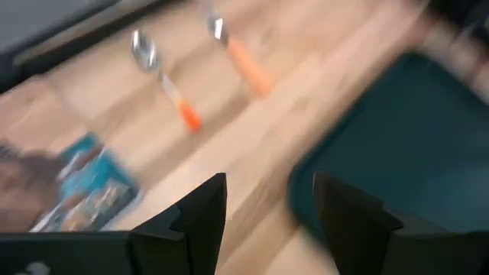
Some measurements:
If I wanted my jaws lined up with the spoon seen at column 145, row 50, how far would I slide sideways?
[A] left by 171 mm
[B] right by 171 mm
A
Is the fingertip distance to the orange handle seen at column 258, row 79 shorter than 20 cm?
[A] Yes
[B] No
B
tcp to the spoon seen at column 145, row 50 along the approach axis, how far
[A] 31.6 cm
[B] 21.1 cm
A
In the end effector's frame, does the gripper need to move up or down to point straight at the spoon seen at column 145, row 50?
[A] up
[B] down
A
